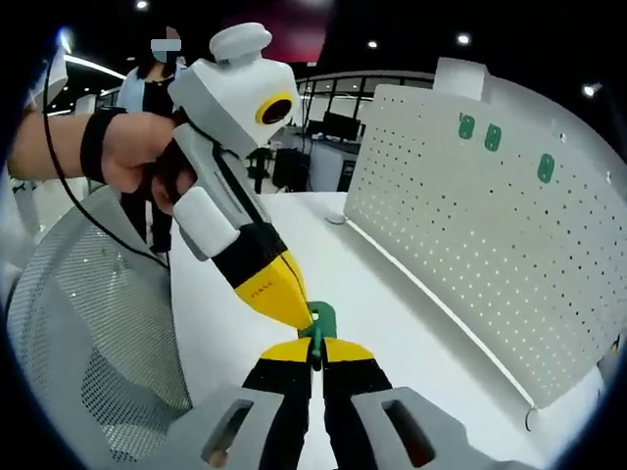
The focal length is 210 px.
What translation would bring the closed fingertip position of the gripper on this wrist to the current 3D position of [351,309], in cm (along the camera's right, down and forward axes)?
(4.1, 4.7, 17.2)

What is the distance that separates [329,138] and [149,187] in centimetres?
298.4

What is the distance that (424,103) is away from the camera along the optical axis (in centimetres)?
29.0

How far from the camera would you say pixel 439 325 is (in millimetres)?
296

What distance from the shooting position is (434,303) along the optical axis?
0.343 m

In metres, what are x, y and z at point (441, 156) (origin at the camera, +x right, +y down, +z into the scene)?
(0.221, -0.153, 0.296)

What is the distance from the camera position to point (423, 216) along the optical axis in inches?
13.96

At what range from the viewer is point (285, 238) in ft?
1.389

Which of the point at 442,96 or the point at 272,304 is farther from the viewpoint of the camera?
the point at 442,96

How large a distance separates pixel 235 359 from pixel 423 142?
17.90 inches

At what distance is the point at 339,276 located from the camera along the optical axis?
36.0cm

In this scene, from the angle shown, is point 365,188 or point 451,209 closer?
point 451,209

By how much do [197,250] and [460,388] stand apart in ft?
1.176

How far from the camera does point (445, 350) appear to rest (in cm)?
25.2

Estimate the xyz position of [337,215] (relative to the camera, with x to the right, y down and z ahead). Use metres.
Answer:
(0.057, -0.073, 0.563)

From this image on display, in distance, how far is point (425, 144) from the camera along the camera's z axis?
0.318 metres

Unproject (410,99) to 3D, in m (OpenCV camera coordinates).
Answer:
(0.190, -0.289, 0.312)

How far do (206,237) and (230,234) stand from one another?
1.1 cm

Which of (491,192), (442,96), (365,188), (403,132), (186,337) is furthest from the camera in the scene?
(365,188)

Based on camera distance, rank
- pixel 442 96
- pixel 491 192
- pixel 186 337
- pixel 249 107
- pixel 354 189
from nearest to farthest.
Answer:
pixel 249 107 → pixel 186 337 → pixel 491 192 → pixel 442 96 → pixel 354 189

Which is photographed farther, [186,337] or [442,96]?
[442,96]

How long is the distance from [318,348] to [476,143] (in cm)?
36.2

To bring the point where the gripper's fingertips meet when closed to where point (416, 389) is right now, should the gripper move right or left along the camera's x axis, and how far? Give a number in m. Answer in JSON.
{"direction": "right", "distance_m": 0.119}

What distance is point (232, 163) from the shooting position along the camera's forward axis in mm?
129

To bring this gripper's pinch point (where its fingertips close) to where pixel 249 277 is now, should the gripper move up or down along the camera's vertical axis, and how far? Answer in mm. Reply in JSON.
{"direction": "up", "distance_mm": 39}

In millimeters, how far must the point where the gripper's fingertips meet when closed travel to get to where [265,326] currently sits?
151

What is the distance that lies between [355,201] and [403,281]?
23.7 cm
